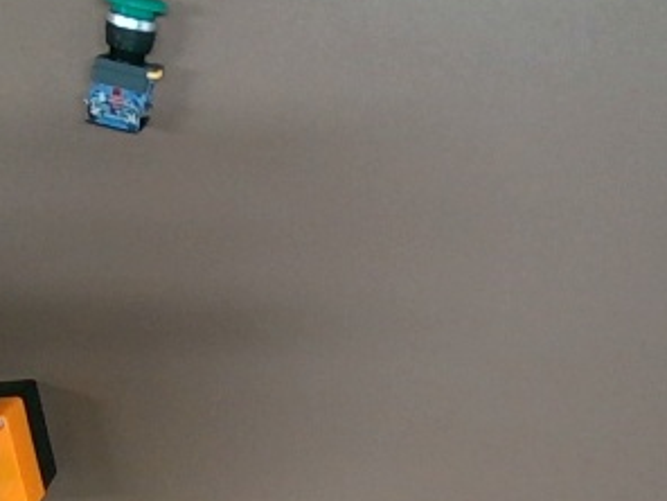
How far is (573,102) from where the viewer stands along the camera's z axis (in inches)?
22.15

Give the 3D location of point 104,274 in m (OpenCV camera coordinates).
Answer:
(-0.155, 0.017, 0.590)

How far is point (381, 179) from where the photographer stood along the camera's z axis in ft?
1.885

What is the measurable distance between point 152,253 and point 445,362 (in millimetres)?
213

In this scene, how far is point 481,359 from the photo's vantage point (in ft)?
1.983

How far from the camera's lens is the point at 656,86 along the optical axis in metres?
0.560

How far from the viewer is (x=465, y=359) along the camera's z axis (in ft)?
1.983

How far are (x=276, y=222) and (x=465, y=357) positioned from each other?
160 mm

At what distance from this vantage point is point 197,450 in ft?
2.040

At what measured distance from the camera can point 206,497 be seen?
0.631m

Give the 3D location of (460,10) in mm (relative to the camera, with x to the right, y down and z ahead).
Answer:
(76, -143, 550)

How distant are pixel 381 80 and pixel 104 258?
216mm

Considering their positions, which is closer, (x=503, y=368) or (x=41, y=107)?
(x=41, y=107)

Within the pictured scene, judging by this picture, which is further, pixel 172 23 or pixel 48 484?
pixel 48 484

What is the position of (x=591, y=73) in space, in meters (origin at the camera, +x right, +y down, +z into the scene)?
(0.158, -0.107, 0.559)

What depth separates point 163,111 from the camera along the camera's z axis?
564 millimetres

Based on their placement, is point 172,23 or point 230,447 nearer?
point 172,23

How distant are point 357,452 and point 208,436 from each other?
108mm

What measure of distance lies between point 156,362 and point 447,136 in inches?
9.80

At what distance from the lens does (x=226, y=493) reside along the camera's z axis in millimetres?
631

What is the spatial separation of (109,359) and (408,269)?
218 millimetres
